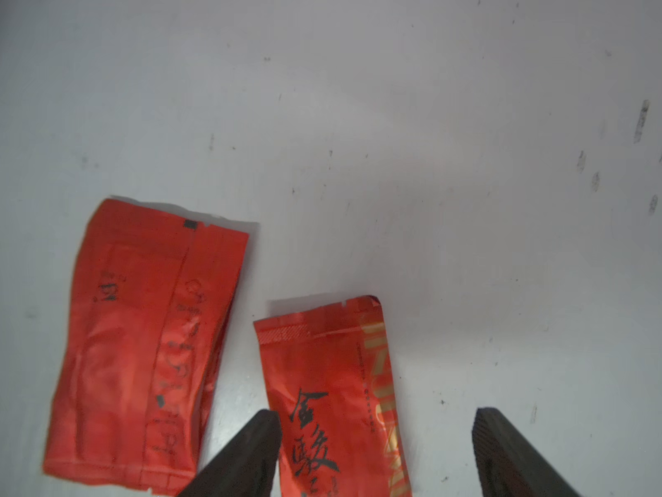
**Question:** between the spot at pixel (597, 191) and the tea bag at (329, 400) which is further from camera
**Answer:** the spot at pixel (597, 191)

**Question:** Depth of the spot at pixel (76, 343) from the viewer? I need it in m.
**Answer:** 0.110 m

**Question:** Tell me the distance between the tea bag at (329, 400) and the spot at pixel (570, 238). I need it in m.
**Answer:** 0.153 m

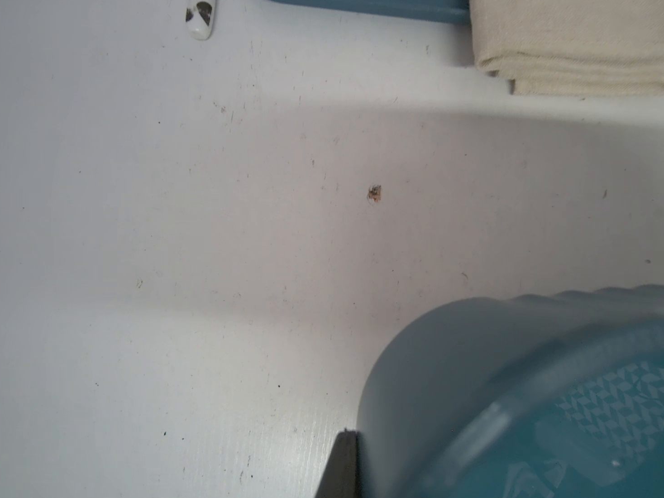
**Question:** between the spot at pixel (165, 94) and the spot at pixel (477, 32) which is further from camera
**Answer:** the spot at pixel (165, 94)

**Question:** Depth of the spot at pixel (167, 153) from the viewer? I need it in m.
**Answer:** 0.214 m

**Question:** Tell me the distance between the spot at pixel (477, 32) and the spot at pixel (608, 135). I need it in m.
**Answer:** 0.105 m

